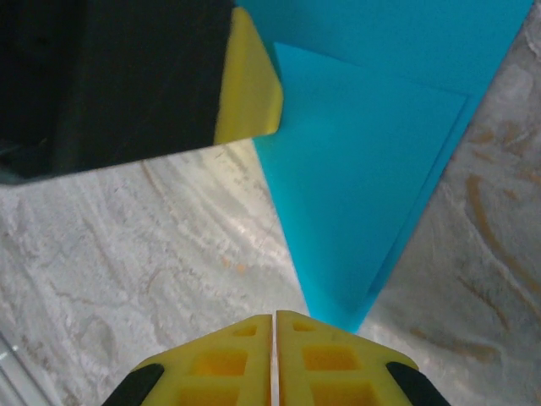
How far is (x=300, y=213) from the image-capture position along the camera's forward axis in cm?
11.7

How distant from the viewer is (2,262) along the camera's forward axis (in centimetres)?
23.6

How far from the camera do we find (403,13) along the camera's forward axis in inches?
3.70

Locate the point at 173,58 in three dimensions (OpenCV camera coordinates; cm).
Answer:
(-2.2, -3.2, 7.4)

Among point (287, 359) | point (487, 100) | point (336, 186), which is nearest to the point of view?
point (287, 359)

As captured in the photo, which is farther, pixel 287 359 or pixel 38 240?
pixel 38 240

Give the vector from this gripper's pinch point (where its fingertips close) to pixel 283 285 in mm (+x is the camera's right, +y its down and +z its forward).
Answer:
(3, -4, 31)

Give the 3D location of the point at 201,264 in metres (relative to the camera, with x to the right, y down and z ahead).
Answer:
(-0.030, 0.026, 0.143)

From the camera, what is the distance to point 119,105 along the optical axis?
0.07 m

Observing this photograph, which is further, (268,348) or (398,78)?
(398,78)

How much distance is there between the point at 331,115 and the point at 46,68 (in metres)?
0.08

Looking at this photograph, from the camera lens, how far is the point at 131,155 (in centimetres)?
7.2

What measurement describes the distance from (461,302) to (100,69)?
111mm

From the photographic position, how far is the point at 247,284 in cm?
13.3

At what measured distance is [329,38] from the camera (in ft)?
0.35

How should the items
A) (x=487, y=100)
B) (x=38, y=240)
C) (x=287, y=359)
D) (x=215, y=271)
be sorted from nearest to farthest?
(x=287, y=359)
(x=487, y=100)
(x=215, y=271)
(x=38, y=240)

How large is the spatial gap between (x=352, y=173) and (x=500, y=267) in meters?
0.05

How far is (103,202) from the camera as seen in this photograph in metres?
0.17

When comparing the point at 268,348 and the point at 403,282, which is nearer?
the point at 268,348

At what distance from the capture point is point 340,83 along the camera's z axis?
0.345 ft

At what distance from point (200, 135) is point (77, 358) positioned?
0.20m

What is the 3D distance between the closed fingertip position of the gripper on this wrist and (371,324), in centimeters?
3.7

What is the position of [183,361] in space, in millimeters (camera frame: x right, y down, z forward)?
(-18, 32, 66)

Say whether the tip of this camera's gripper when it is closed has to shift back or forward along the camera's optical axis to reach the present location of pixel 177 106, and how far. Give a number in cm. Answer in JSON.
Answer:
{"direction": "back", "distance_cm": 1.8}

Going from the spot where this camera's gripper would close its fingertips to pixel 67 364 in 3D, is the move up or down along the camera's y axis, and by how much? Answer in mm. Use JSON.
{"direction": "down", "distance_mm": 68}

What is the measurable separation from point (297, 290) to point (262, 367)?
6.0 centimetres

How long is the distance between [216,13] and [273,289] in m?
0.09
